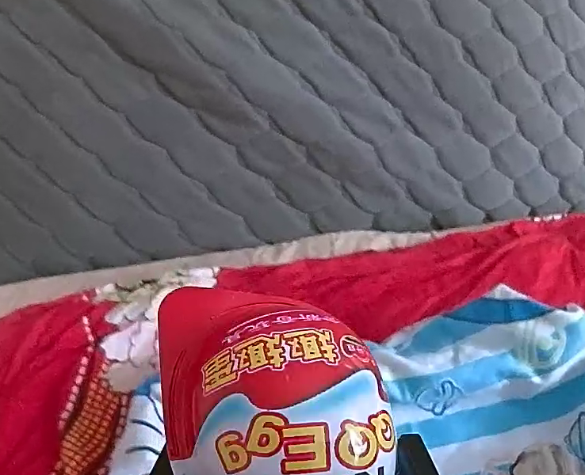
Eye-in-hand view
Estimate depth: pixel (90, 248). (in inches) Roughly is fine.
Relative to the camera, pixel (90, 248) sits at a depth of 19 in.
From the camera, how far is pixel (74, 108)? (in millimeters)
Pixel (74, 108) sits 423 mm from the camera.
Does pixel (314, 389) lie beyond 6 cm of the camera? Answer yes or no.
yes
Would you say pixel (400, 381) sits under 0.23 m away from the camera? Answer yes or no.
no
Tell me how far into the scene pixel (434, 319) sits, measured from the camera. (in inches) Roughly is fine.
The depth of pixel (434, 319) is 13 in.
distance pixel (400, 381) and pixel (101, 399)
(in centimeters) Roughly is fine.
The Euclidean distance from pixel (400, 381) to pixel (101, 399) measures 21 cm.
